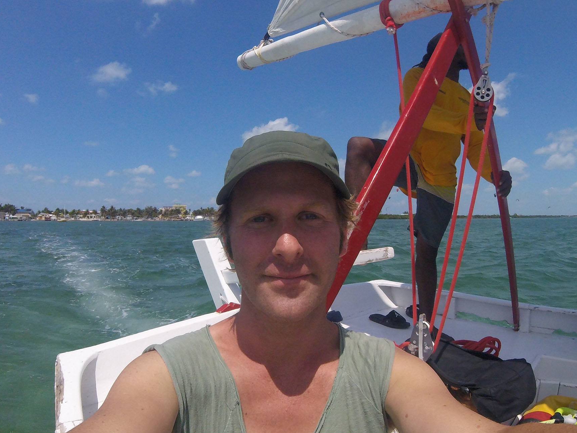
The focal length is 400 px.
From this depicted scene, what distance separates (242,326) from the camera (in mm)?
1193

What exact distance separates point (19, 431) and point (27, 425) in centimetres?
8

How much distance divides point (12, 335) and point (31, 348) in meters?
0.65

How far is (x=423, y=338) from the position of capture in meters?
2.16

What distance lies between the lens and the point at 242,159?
110 centimetres

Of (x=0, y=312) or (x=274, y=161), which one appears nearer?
(x=274, y=161)

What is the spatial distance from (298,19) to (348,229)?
160 inches

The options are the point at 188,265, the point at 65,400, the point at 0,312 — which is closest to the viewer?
the point at 65,400

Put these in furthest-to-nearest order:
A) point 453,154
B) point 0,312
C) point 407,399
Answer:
point 0,312 > point 453,154 > point 407,399

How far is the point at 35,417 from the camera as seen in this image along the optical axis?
11.5 ft

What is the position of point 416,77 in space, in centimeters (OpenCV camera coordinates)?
(87, -95, 268)

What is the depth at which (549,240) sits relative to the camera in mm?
24105

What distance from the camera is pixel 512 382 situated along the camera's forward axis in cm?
221

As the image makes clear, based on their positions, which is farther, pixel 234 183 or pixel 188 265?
pixel 188 265

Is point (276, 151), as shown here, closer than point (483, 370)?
Yes

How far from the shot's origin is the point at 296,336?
1.17 metres

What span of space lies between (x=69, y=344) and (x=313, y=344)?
536cm

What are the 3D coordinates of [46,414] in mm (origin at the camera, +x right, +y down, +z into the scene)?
(-2089, 1711, 3561)

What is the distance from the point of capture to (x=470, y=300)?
4.20 m

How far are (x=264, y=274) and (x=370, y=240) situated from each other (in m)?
20.2

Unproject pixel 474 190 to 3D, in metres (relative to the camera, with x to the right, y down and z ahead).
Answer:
(1.10, -0.15, 2.30)

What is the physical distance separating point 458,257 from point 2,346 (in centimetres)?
558

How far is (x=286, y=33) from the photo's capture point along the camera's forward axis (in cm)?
501
